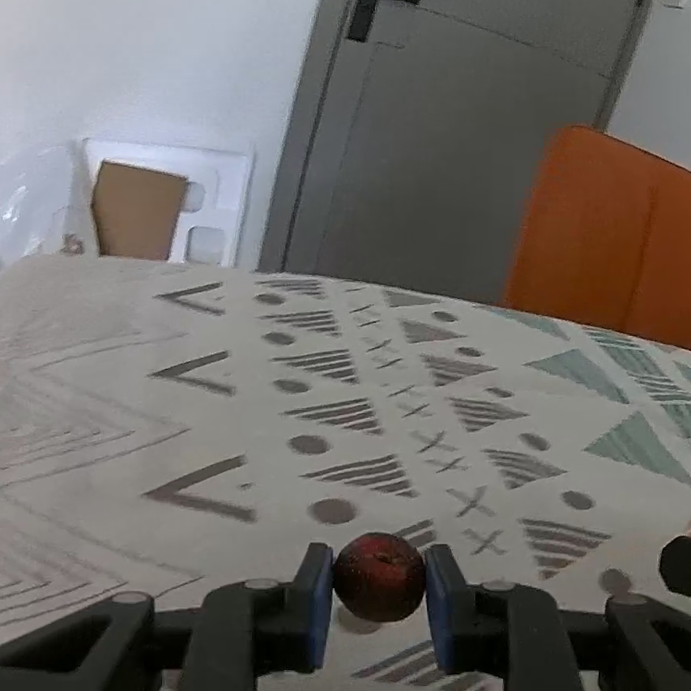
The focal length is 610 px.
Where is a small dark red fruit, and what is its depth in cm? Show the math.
Pixel: (381, 568)
Edges: (379, 533), (379, 622)
Size in the image = 622 - 533 = 89 px
True size: about 2.1 cm
Distance from the camera = focal length * true size / size in the image = 610 * 2.1 / 89 = 14.4 cm
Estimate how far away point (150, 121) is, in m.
1.321
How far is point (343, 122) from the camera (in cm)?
142.3
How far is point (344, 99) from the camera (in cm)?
138.6
